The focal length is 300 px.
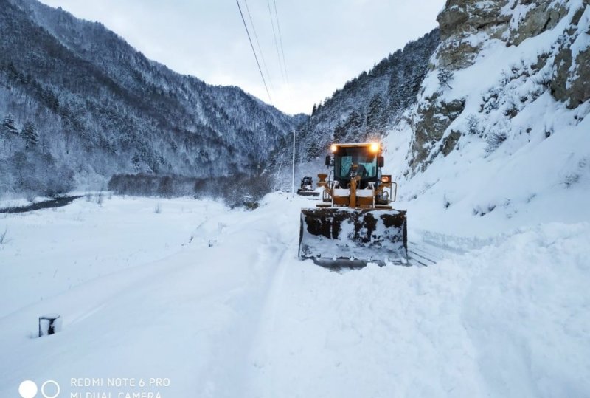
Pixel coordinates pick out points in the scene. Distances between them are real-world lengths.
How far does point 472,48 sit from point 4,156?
82066mm

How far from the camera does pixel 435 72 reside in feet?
73.0

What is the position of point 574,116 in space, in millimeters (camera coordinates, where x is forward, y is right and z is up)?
(8328, 7774, 2294)

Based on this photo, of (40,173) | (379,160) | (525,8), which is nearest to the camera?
(379,160)

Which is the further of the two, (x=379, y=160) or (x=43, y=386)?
(x=379, y=160)

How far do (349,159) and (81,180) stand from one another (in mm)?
87541

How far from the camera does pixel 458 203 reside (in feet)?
33.4

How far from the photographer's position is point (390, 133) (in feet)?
164

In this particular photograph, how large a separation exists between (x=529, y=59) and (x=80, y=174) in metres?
92.5

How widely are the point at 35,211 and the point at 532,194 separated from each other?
4630 cm

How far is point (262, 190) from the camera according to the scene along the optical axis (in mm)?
49875

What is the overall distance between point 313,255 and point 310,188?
28.4m

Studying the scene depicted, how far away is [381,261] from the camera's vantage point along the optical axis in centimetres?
698

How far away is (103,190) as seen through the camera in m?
78.6

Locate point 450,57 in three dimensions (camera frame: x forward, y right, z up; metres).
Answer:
(21.25, 11.05, 10.04)

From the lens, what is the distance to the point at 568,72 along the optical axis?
917 centimetres

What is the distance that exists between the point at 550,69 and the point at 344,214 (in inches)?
418

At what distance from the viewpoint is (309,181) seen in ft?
121

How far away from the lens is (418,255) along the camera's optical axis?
7.43 metres

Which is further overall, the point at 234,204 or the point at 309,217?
the point at 234,204

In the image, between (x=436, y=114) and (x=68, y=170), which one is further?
(x=68, y=170)

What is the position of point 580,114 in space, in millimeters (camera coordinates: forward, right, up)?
(8133, 7731, 2300)

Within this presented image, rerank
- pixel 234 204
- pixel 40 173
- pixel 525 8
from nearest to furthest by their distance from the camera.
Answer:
pixel 525 8 → pixel 234 204 → pixel 40 173
